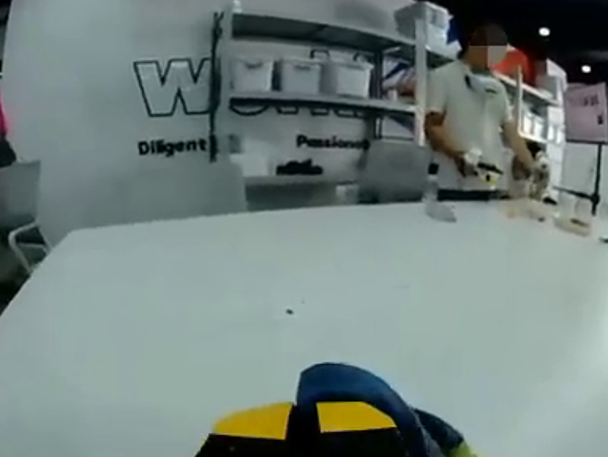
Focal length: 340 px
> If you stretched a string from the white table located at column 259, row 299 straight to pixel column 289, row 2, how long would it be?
283.6cm
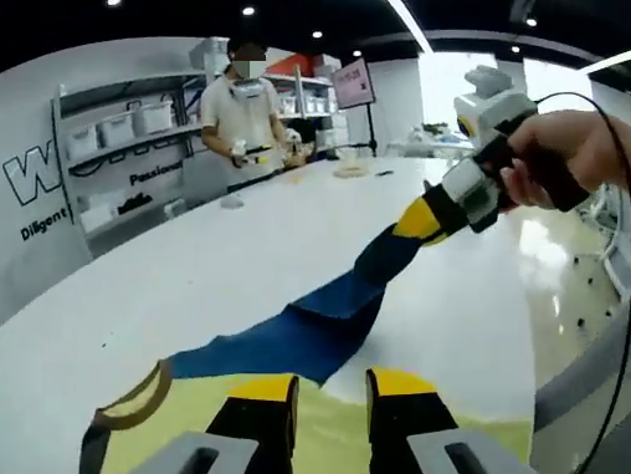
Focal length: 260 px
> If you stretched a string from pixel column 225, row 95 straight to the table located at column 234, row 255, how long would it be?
114.6cm
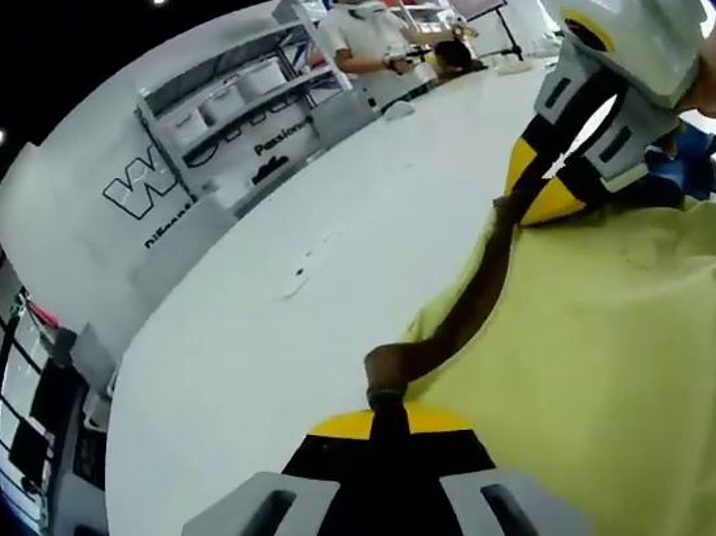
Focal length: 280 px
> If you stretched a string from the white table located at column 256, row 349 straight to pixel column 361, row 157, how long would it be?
47.4cm
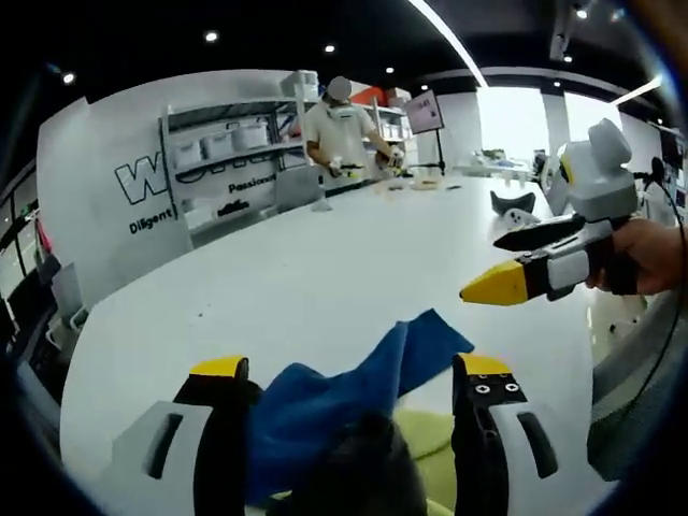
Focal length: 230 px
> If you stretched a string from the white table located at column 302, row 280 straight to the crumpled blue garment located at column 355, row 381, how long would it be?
26.9cm
